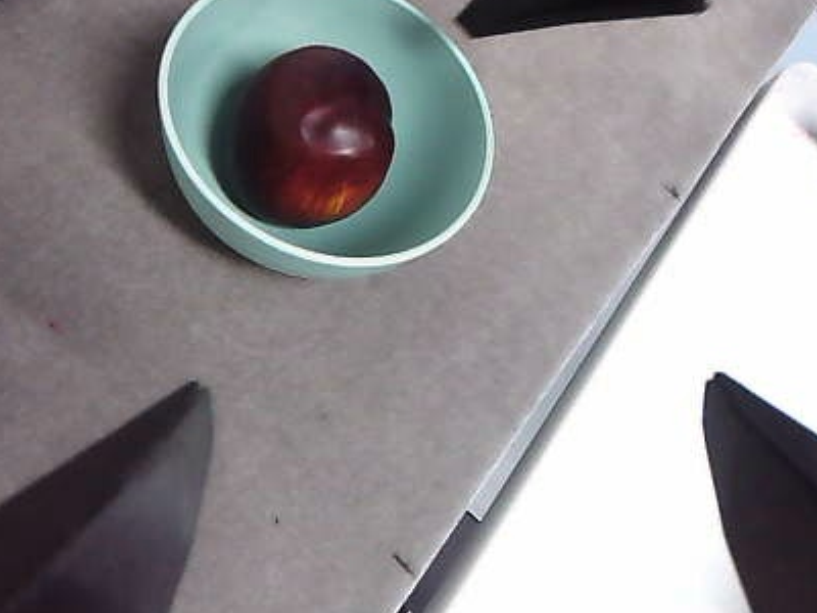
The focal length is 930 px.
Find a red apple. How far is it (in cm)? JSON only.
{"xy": [315, 139], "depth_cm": 31.6}
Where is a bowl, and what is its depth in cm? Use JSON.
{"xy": [262, 15], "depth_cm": 35.6}
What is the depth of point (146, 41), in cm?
37.0
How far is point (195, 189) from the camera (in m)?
0.299
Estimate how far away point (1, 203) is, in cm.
31.7
